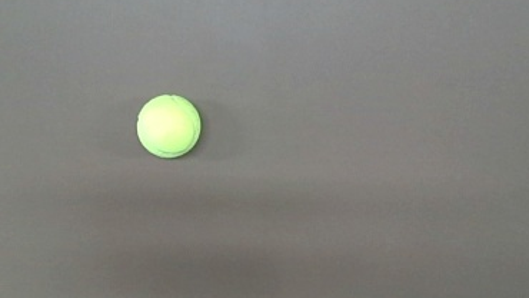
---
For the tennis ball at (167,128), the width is 6.8 centimeters.
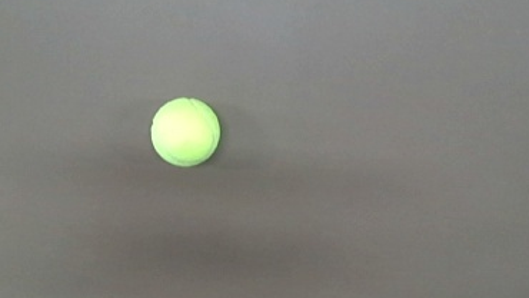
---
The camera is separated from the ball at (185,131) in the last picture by 51.9 centimeters.
